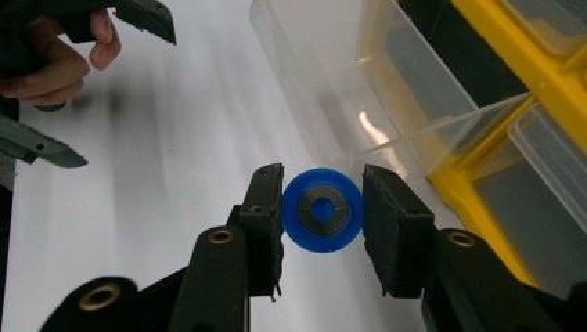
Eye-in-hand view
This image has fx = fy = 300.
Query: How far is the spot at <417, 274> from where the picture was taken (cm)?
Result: 6.9 cm
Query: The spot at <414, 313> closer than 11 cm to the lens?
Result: no
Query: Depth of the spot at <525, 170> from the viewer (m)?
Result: 0.156 m
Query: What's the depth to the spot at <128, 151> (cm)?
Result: 25.4 cm
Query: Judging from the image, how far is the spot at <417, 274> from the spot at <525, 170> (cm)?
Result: 13.0 cm
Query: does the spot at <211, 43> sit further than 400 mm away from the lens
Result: no
